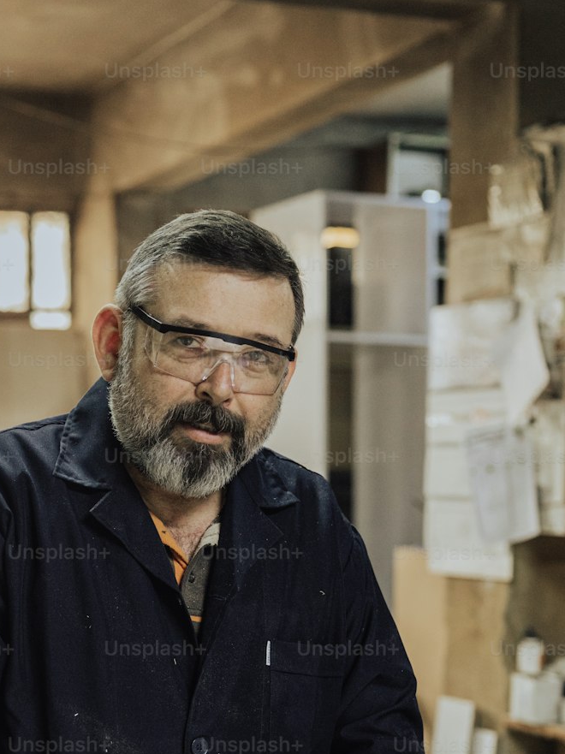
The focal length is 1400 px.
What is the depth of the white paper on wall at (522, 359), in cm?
422.7
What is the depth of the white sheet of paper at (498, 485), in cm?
429.3
